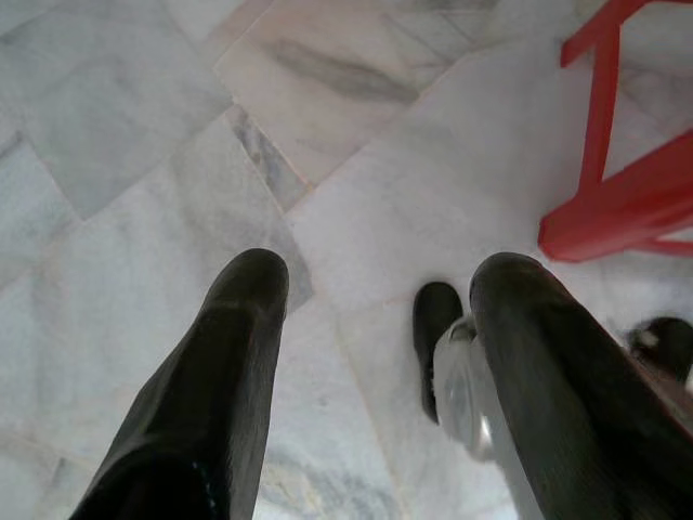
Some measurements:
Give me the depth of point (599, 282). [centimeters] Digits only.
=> 61.6
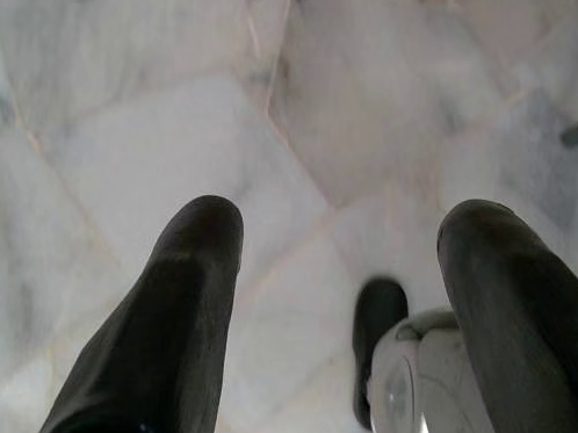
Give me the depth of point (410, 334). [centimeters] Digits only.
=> 30.8
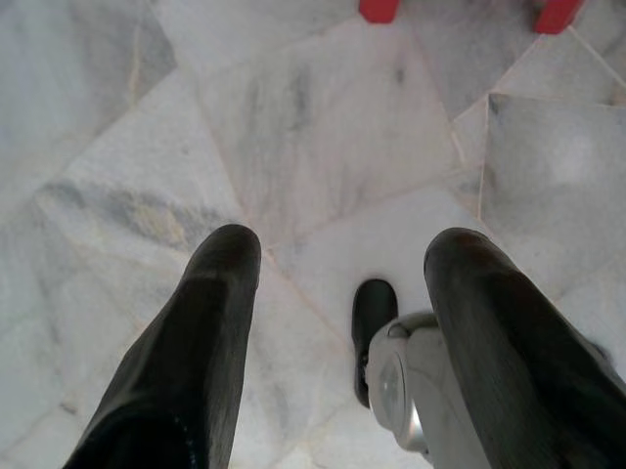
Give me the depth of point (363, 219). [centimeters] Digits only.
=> 63.2
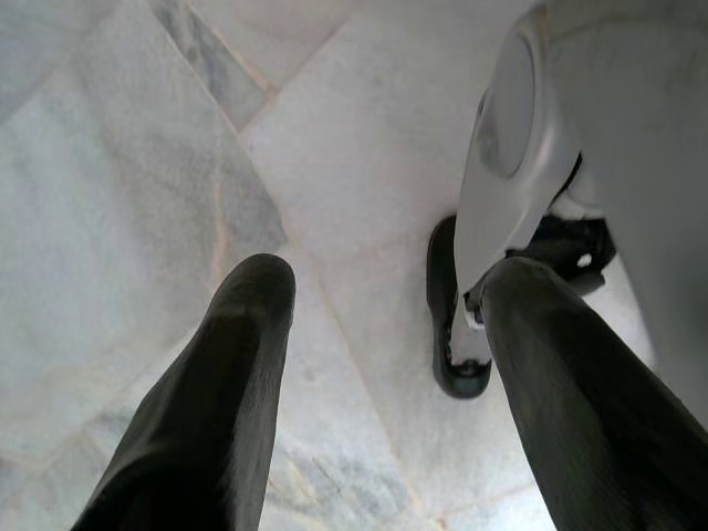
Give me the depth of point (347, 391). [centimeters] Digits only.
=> 52.5
